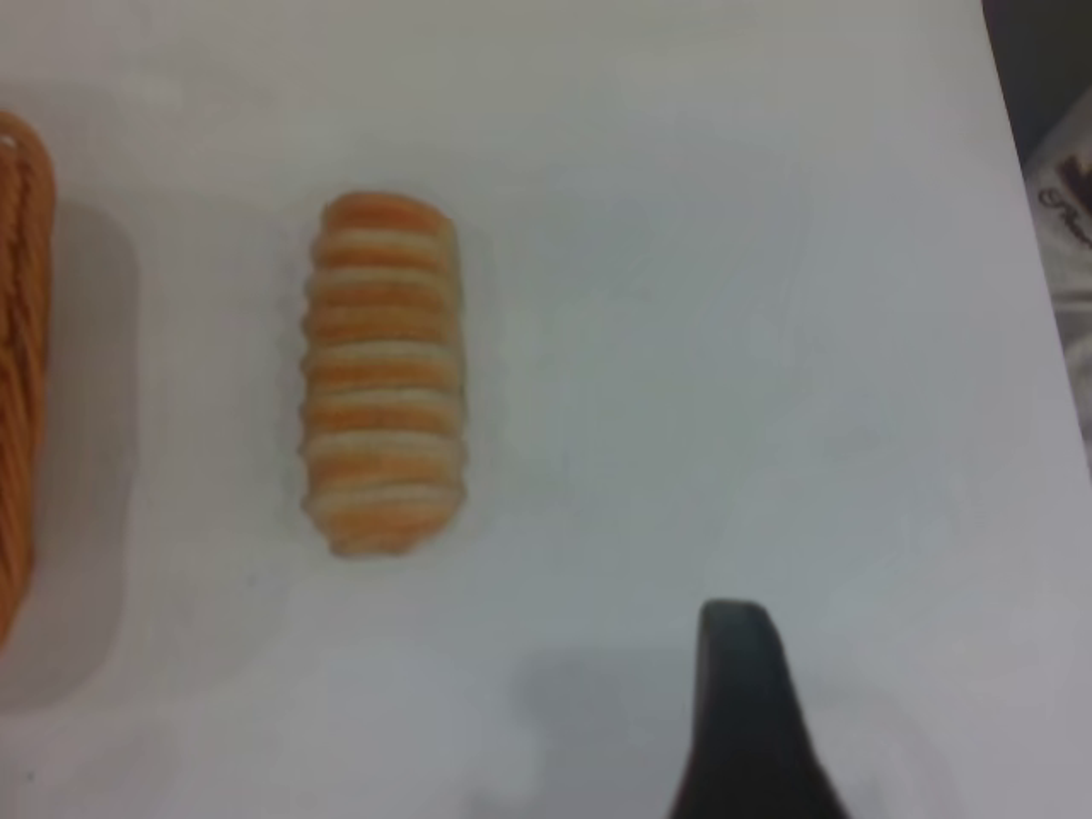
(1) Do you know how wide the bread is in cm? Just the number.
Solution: 6.2
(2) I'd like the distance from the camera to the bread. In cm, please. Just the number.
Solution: 39.1
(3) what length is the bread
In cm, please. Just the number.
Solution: 14.4
